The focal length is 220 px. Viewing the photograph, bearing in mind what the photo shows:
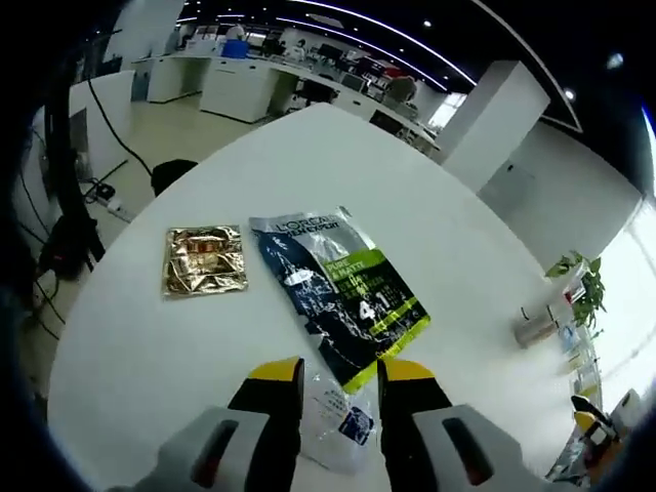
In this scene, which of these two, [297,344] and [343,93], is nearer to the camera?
[297,344]

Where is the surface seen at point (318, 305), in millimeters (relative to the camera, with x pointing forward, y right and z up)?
(155, -14, -34)

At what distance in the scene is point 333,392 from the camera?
122 mm

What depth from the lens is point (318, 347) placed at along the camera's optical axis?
0.444 feet

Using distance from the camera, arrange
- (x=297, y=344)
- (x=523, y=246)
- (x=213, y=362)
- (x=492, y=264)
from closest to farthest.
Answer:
1. (x=213, y=362)
2. (x=297, y=344)
3. (x=492, y=264)
4. (x=523, y=246)

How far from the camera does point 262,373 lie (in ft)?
0.274

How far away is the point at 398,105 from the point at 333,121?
10.216ft

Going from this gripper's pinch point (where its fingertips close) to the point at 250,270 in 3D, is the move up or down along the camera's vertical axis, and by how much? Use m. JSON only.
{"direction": "up", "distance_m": 0.043}

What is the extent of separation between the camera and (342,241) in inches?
8.28

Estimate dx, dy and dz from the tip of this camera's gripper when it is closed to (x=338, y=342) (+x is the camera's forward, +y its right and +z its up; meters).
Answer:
(0.020, 0.004, -0.008)

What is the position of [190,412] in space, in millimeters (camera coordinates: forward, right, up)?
(75, -81, -84)

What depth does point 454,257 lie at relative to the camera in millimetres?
316

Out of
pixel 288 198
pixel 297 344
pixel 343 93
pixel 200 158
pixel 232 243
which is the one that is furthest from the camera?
pixel 343 93

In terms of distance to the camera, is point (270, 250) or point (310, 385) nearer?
point (310, 385)

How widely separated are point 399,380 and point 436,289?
0.186 meters

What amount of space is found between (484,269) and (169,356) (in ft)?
1.563

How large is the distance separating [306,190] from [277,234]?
0.296 feet

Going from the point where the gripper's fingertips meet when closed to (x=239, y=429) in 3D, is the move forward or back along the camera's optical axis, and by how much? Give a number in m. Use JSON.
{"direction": "back", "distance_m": 0.078}

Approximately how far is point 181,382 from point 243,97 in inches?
101.30

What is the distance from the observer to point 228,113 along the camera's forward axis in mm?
1801

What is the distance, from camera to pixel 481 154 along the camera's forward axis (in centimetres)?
198.5

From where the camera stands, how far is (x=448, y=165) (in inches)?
87.32

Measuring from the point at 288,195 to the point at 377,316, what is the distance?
155mm

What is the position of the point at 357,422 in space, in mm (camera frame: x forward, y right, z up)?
(111, 13, -106)

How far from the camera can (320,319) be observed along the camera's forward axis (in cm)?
14.9

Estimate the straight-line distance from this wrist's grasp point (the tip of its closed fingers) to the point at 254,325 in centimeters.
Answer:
5.2

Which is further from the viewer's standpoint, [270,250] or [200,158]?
[200,158]
